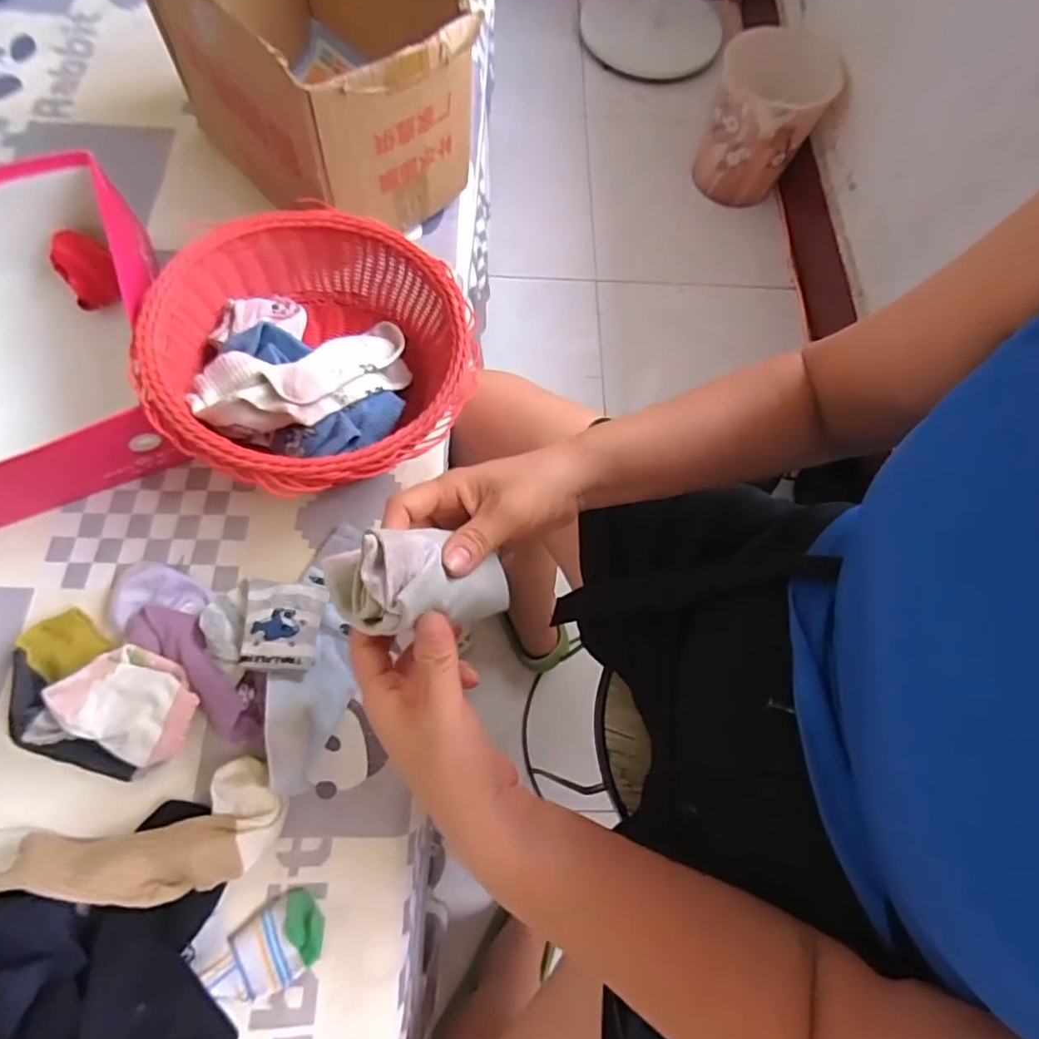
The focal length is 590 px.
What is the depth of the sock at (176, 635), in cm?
48.6
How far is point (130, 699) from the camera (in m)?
0.45
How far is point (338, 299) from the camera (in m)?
0.50
